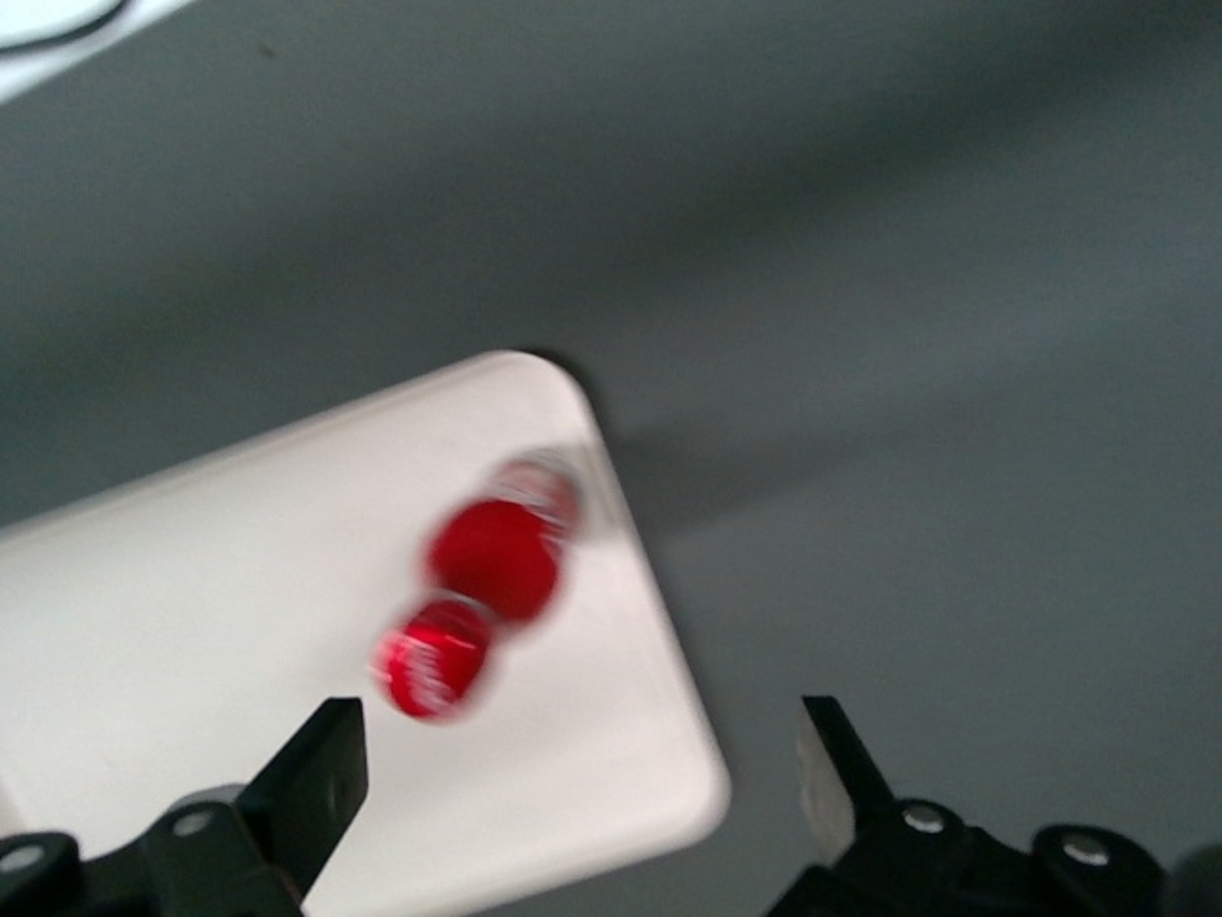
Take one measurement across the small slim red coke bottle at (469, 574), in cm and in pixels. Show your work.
Physical size ≈ 4.2 cm
Edge pixels: (430, 541), (525, 622)
Apparent size = sqrt((525 - 430)^2 + (622 - 541)^2) = 125 px
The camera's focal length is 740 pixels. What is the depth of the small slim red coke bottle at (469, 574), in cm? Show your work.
Depth = focal length * physical size / apparent size = 740 * 4.2 / 125 = 24.9 cm
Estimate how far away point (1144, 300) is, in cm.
34.7
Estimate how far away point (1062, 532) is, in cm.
36.6
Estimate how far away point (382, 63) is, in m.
0.324
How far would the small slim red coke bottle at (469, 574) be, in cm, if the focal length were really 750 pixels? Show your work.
Depth = focal length * physical size / apparent size = 750 * 4.2 / 125 = 25.2 cm
